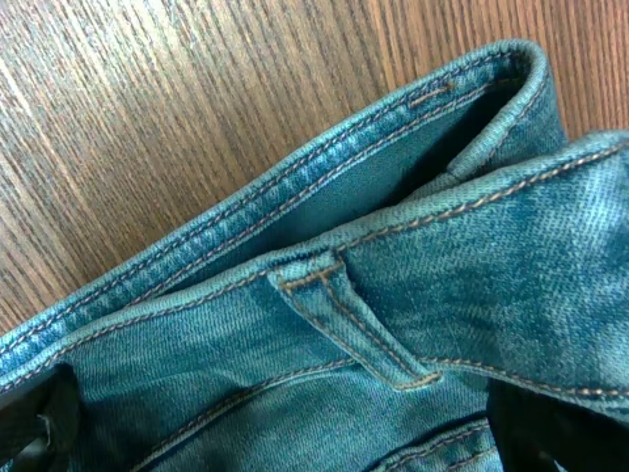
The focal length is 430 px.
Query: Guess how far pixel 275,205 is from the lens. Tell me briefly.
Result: Somewhere near 9.9 centimeters.
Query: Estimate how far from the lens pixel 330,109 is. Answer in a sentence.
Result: That's 10.1 centimeters.
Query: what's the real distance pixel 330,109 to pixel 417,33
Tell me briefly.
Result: About 2.8 centimeters.
